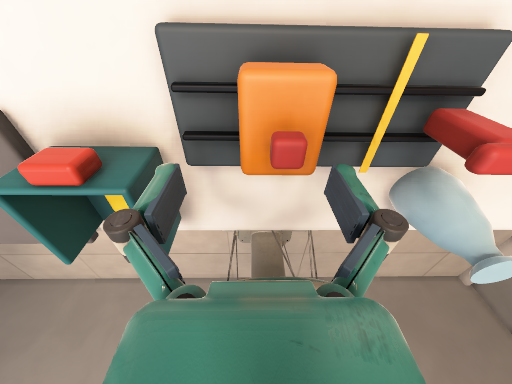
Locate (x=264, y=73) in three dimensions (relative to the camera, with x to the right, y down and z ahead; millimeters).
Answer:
(4, -54, 92)

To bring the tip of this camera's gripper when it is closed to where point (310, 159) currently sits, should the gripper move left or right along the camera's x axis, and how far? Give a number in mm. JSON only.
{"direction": "right", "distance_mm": 32}

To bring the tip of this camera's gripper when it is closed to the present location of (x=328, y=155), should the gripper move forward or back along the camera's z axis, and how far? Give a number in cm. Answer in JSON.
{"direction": "forward", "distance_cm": 2.2}

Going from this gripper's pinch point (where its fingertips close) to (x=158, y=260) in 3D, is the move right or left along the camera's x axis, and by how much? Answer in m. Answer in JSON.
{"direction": "left", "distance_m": 0.037}

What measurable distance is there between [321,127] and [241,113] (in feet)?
0.141

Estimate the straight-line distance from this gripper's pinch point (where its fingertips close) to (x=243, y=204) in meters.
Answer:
0.084

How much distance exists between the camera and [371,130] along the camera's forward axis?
14.5 centimetres

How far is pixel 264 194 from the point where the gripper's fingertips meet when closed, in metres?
0.072

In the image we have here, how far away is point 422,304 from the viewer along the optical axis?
1724mm

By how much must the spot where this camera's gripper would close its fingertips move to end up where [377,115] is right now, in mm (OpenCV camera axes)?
(83, -43, 2)

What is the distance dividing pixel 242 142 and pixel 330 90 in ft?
0.167

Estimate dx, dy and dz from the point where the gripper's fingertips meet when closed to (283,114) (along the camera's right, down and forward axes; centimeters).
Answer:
(1.4, -3.0, -3.3)

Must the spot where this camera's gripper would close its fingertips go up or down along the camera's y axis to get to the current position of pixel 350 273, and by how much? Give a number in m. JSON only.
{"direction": "down", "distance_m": 0.040}

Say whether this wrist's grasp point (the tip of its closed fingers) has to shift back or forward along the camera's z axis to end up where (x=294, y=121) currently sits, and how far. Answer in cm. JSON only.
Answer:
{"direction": "back", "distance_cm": 3.1}

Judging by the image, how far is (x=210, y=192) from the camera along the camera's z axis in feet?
0.670

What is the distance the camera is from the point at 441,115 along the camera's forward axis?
4.67 inches

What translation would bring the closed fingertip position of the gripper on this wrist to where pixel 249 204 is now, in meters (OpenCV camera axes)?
(-0.007, 0.023, 0.080)

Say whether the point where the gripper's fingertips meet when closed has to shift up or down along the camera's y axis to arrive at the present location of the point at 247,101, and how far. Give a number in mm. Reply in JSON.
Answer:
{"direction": "up", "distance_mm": 35}

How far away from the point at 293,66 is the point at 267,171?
0.057 metres

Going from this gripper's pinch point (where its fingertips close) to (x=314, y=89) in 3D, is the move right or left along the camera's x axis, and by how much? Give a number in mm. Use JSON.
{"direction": "right", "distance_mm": 28}
